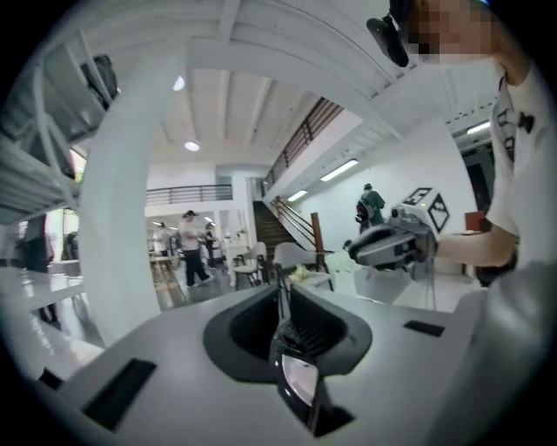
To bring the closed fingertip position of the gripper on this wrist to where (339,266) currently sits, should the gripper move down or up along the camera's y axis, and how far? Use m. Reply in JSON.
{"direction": "down", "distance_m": 0.103}

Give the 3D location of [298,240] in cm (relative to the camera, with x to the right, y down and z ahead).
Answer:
(48.5, 62.8, 411.7)

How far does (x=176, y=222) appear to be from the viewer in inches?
200.05

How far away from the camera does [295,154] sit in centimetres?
379.4

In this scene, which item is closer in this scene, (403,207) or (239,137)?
(403,207)

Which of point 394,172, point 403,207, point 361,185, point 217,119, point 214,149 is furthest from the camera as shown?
point 214,149

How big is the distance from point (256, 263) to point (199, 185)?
5.661m

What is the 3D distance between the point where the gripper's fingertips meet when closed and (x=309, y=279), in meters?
1.140

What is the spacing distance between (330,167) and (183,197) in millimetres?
6320

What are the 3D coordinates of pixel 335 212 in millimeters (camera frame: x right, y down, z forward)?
(1715, -263, 4110)

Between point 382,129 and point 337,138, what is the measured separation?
1.150 meters

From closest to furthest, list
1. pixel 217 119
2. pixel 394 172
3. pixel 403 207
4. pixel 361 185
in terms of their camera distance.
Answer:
pixel 403 207 → pixel 394 172 → pixel 361 185 → pixel 217 119

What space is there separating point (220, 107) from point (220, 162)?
8.757 ft

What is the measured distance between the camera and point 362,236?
24.3cm

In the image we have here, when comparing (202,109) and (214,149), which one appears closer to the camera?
(202,109)

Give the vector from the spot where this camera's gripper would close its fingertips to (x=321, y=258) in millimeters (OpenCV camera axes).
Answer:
(405, 344, 1234)

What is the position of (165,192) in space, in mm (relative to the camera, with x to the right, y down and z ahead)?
(-5481, -1319, 4911)

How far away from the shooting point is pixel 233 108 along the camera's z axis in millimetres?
4267

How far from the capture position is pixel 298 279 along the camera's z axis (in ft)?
3.615

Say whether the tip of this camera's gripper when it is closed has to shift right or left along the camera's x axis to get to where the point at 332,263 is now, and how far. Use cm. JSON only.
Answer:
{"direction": "right", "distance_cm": 17.0}

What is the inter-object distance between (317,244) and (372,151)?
2778mm

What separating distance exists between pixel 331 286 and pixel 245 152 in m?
7.455

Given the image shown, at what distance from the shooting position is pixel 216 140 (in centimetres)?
596.3

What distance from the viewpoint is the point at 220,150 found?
6065 mm

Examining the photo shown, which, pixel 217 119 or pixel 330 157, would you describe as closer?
pixel 330 157

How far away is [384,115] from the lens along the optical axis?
1455 millimetres

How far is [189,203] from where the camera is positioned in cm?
526.4
